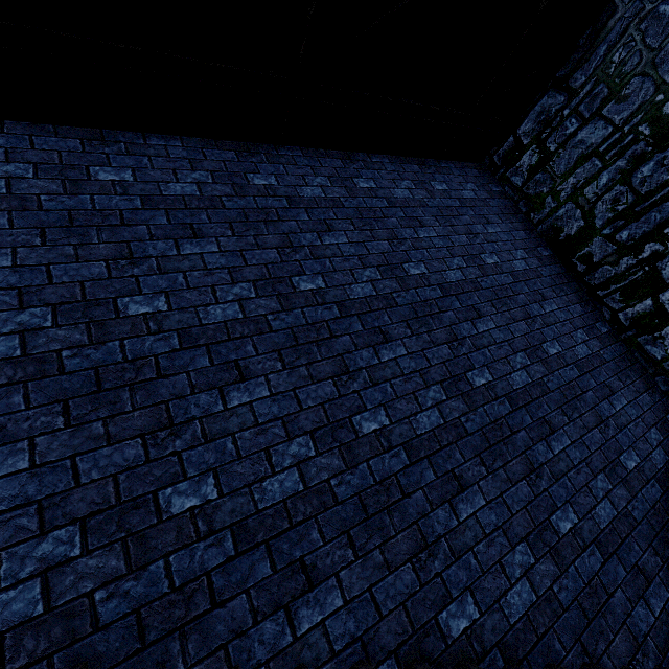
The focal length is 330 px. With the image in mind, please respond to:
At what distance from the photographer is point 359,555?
238 centimetres

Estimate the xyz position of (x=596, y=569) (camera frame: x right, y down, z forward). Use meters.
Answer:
(2.38, 2.13, 3.04)

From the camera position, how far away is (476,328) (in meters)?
4.04

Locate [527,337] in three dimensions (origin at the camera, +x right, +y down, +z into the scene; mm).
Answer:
(2493, 34, 4324)

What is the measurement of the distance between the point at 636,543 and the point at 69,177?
6.44 metres

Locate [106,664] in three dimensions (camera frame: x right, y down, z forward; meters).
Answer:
(-1.17, 1.69, 1.71)

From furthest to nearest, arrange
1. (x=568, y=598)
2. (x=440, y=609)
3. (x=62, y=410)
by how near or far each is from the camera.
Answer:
(x=568, y=598)
(x=440, y=609)
(x=62, y=410)

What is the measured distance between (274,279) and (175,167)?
1.65 m

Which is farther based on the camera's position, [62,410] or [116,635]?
[62,410]

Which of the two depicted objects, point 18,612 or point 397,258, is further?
point 397,258

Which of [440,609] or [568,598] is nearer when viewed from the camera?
[440,609]

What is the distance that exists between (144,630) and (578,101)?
25.3 feet

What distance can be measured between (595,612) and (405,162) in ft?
19.0

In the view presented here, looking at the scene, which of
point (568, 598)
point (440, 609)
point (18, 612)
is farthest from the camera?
point (568, 598)

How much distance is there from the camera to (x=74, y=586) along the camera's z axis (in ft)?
5.92

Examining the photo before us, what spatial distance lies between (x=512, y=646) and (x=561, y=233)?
565 cm

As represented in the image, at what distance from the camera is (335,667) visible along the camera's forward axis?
6.68 ft

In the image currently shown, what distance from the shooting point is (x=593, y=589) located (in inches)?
115

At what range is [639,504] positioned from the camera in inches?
142

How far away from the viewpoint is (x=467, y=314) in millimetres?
4109

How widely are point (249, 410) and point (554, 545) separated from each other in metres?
2.96

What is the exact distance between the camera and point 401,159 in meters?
5.37

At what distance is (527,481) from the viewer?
3227 mm
